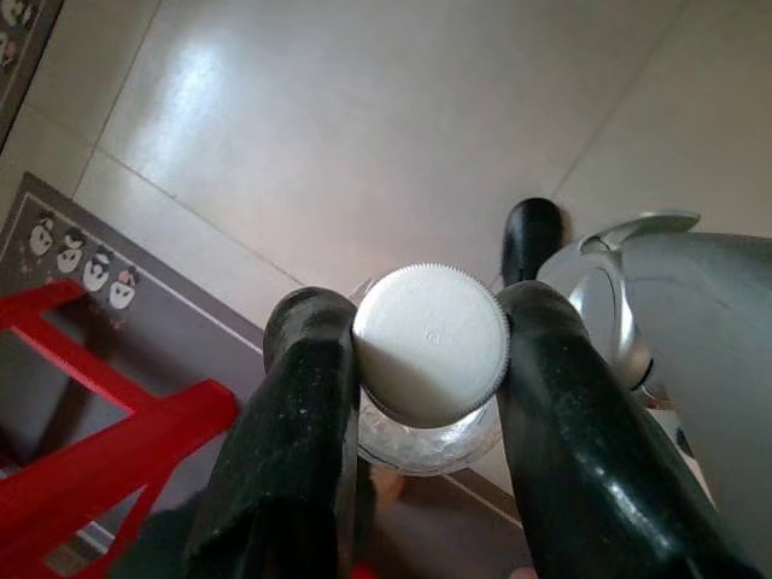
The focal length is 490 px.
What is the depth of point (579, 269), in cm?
30.1
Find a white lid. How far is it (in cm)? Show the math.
Pixel: (430, 326)
Endpoints: (413, 265), (452, 421)
Size in the image = √((452 - 413)² + (421 - 265)²) = 161 px
Real size ≈ 2.7 cm
Distance from the camera = focal length × real size / size in the image = 490 × 2.7 / 161 = 8.2 cm
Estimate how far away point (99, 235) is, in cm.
73.2
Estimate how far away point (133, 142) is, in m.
0.703
